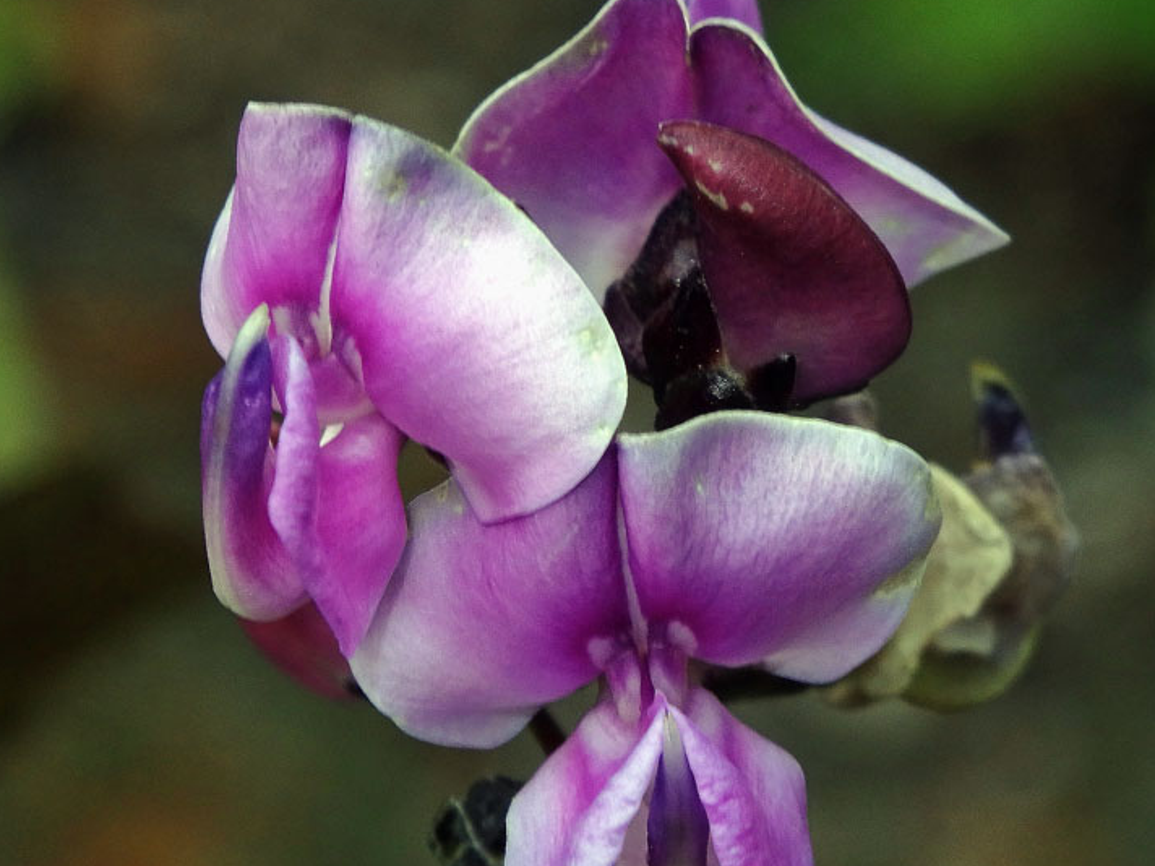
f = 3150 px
Need depth of the flower cluster at (536,453) from the camera. No need to be exact. ~109 millimetres
How far is the spot at (103,542) from me, looking through this camera? No need to be exact. ~170 millimetres
Give me the depth of the large purple petal at (469,323). No need to be exact. ~109 millimetres
Please compute the straight-line distance between the flower cluster at (536,453) and the large purple petal at (469,323). No need to be exact. ~5 millimetres
Compute the norm of the vector from the purple flower at (643,634) to the dark maroon petal at (787,261). No need to be exact. ~15 millimetres
what depth is the purple flower at (643,634) at
No need to be exact. ~116 millimetres
Need depth of the dark maroon petal at (787,261) from the camera. No need to be exact. ~111 millimetres
